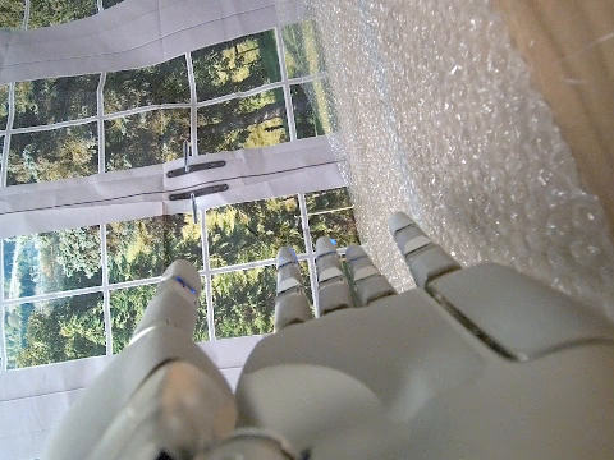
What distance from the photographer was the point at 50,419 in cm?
46.5

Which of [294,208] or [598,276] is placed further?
[294,208]

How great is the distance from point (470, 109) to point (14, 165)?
30.73 inches

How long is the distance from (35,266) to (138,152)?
11.07 inches

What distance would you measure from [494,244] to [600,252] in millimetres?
57

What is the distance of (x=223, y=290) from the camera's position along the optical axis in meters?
0.515

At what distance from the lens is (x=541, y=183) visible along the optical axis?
128mm

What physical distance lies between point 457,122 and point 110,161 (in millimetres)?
618

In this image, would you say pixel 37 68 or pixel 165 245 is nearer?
pixel 165 245

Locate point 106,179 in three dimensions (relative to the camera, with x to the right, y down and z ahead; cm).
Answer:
(-40.6, -9.4, 54.0)

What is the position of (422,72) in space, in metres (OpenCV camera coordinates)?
(0.077, -0.099, 0.206)

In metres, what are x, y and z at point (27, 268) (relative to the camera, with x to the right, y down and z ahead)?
(-0.538, 0.069, 0.494)

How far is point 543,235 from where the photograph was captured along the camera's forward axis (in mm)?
133

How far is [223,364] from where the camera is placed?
0.495 meters

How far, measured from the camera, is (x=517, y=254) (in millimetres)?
151

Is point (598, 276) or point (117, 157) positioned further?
point (117, 157)

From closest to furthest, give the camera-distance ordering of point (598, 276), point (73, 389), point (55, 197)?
point (598, 276) < point (73, 389) < point (55, 197)

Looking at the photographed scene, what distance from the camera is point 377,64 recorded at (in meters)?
0.286

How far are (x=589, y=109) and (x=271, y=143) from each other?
1.649ft

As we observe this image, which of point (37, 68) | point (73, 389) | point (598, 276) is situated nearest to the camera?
point (598, 276)

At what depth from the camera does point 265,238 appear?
52.9 centimetres

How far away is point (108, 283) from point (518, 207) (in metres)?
0.608

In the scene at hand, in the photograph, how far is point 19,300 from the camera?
0.484 meters
